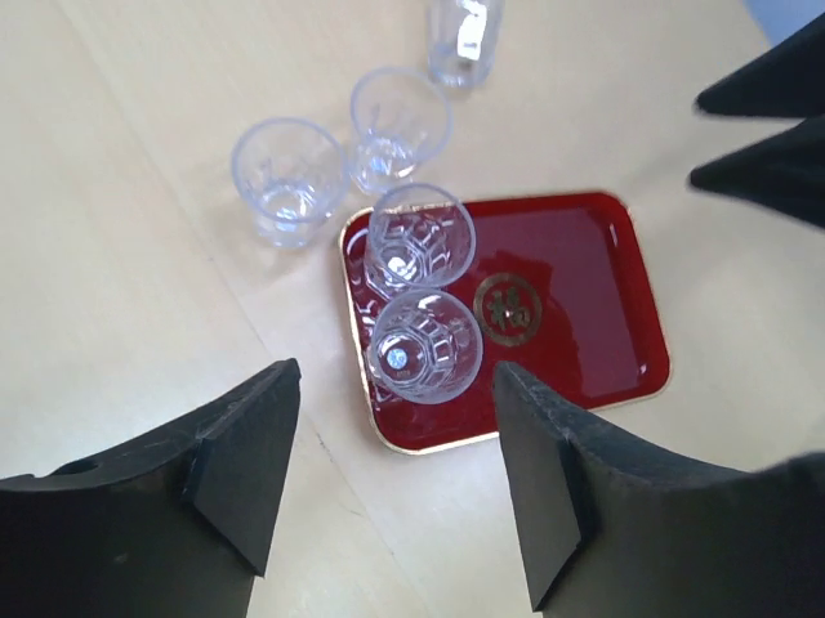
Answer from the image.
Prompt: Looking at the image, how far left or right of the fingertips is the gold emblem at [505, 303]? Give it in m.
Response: right: 0.073 m

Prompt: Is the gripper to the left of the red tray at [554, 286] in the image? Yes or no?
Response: yes

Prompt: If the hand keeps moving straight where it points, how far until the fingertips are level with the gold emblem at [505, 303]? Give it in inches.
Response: approximately 6.4 in

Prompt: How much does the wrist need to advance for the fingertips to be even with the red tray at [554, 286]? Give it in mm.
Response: approximately 181 mm

